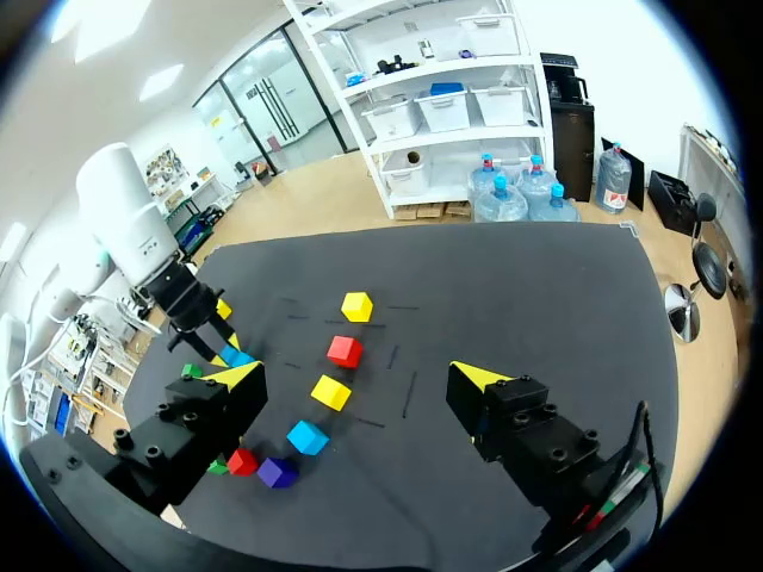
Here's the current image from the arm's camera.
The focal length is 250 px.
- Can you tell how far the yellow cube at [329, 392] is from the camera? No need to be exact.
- Approximately 266 millimetres
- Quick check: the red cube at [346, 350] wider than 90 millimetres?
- No
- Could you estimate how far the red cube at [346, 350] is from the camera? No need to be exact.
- Approximately 297 millimetres
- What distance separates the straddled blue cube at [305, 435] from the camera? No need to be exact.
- Approximately 236 millimetres
